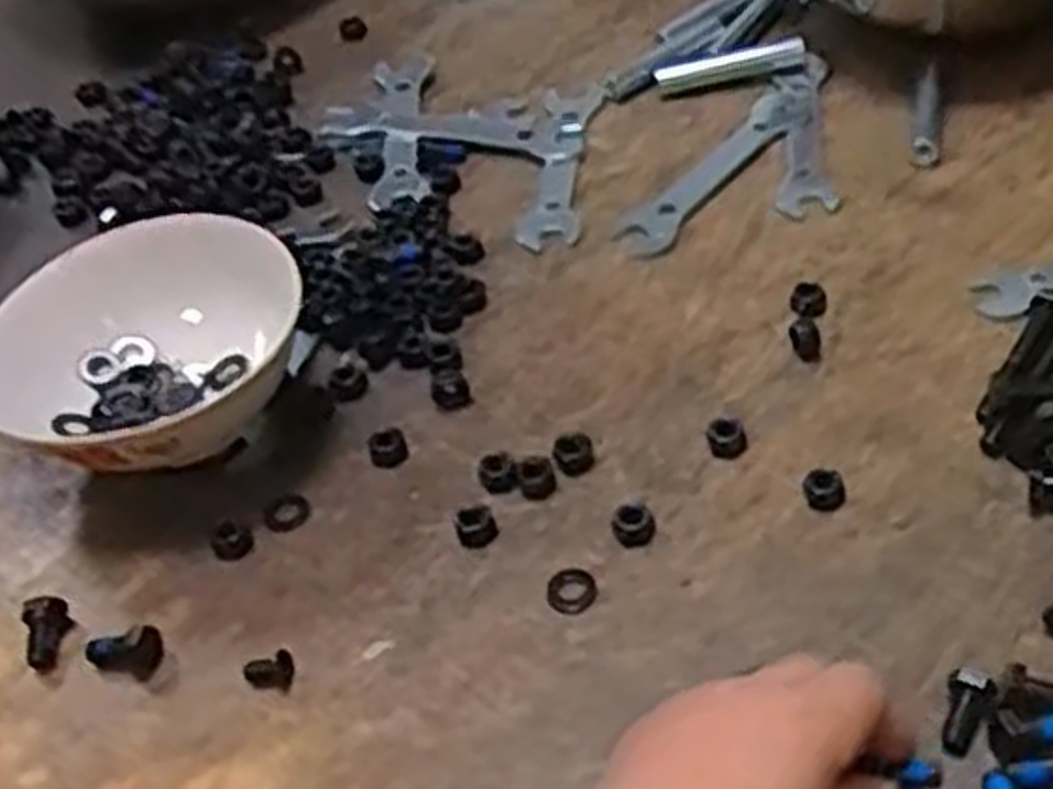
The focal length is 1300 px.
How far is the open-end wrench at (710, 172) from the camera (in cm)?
69.7
